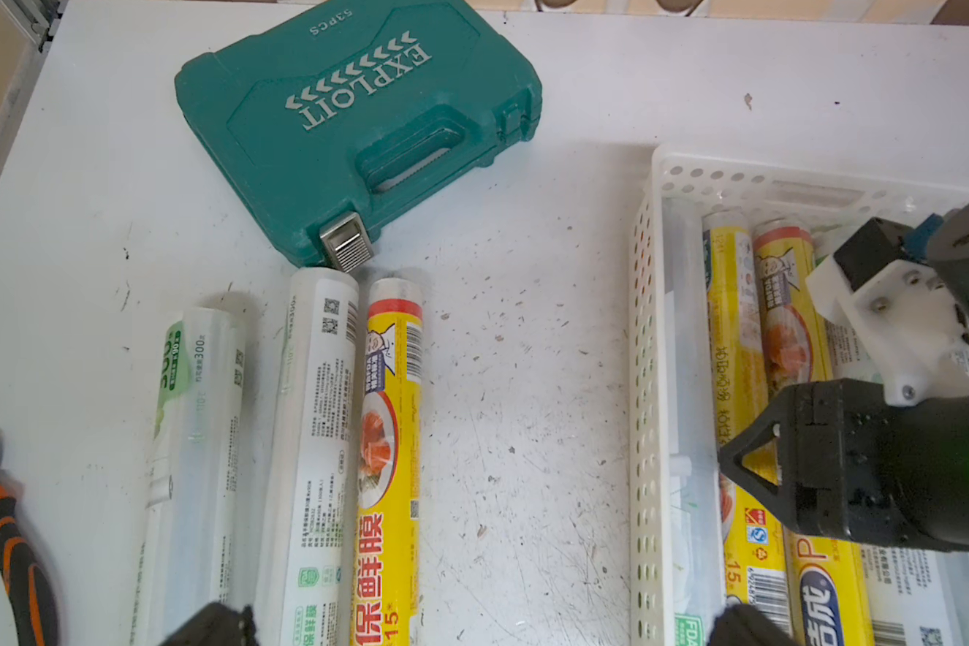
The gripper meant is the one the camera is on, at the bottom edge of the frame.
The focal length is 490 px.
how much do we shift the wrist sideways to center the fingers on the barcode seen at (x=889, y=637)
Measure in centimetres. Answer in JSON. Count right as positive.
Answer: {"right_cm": 23.5}
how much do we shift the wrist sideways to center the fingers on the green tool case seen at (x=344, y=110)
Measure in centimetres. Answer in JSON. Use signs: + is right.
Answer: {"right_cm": -10.5}
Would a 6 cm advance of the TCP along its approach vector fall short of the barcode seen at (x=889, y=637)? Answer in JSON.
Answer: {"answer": true}
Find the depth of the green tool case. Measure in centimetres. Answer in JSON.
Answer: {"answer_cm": 37.5}
